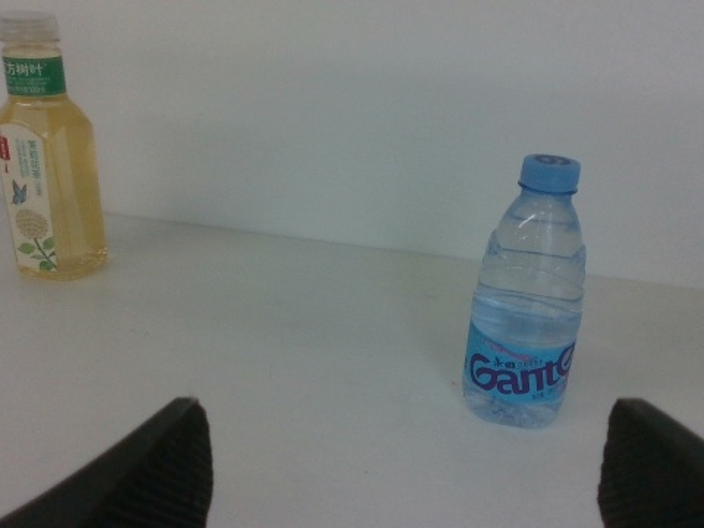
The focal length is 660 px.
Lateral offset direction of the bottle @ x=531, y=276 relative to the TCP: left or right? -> right
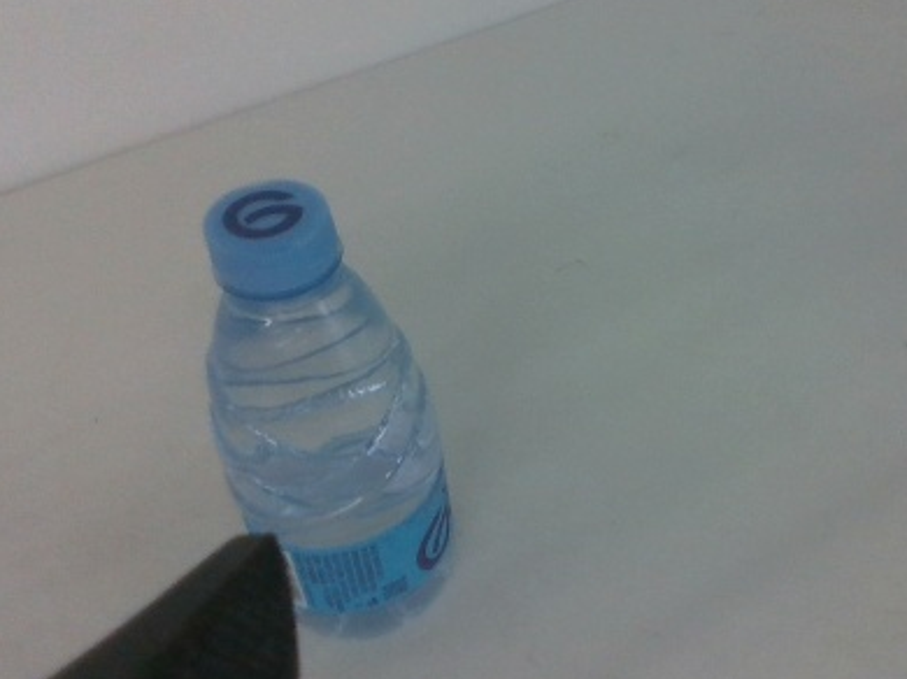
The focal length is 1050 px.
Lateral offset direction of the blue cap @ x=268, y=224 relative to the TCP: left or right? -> left
